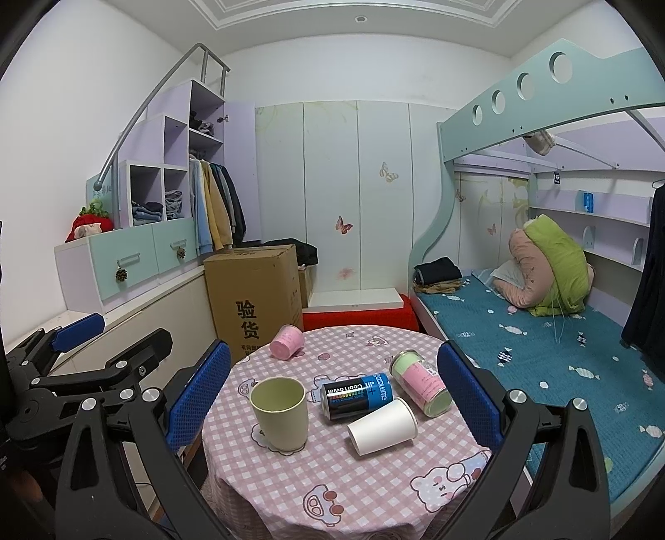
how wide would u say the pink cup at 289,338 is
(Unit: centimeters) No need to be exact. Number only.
6

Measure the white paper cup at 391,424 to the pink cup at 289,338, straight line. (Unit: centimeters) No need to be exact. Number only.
34

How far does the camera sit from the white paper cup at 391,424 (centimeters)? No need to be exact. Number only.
30

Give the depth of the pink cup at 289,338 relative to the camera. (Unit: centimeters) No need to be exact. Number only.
58

